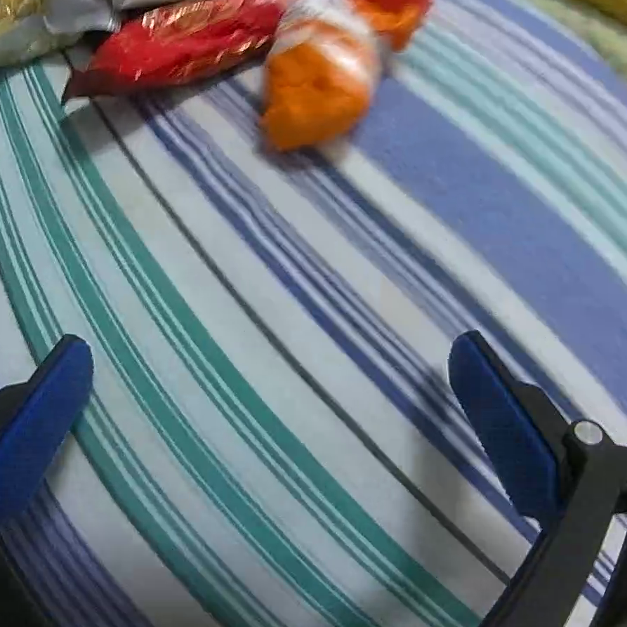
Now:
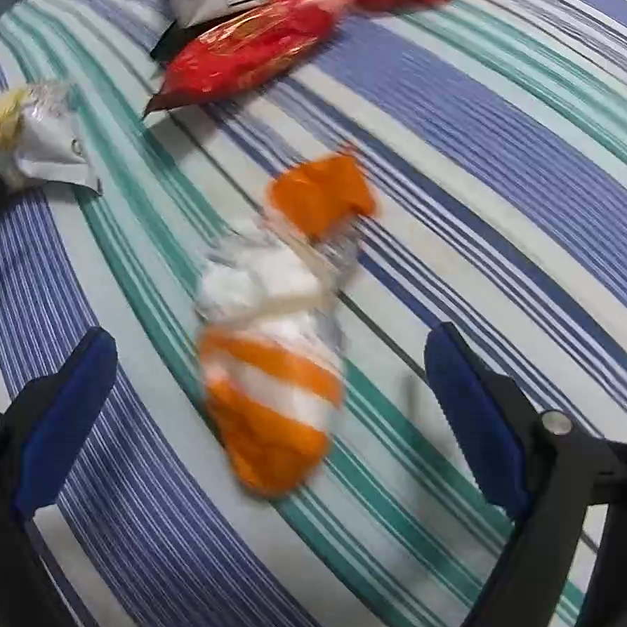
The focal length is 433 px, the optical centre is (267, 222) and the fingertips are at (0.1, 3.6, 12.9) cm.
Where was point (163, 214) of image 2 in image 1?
[67, 214]
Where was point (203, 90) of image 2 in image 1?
[134, 77]
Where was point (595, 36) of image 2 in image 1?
[564, 86]
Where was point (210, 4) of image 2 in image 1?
out of view
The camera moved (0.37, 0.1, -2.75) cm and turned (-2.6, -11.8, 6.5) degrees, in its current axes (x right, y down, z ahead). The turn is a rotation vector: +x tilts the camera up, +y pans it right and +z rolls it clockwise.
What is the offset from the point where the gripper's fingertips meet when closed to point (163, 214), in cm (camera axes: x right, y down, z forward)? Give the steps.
Match in image 1: (67, 214)
Lens distortion: too large to triangulate
Depth ≈ 18.0 cm
Right of the camera = (x − centre x) × depth ÷ focal length = (163 − 267) × 18.0 ÷ 433 = -4.3 cm
Down from the camera = (y − centre y) × depth ÷ focal length = (214 − 222) × 18.0 ÷ 433 = -0.3 cm
From the fingertips = (right, down, depth) − fingertips = (-4.3, -0.3, 18.0) − (0.1, 3.6, 12.9) = (-4.4, -3.9, 5.1) cm
Between the fingers? no
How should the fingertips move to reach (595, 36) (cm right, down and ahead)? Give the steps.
Match in image 1: (564, 86)
Lens distortion: too large to triangulate
Depth ≈ 19.8 cm
Right of the camera ≈ 21.0 cm
Down from the camera ≈ -11.9 cm
From the fingertips = (right, down, depth) − fingertips = (21.0, -11.9, 19.8) − (0.1, 3.6, 12.9) = (20.9, -15.5, 6.9) cm
Between the fingers? no
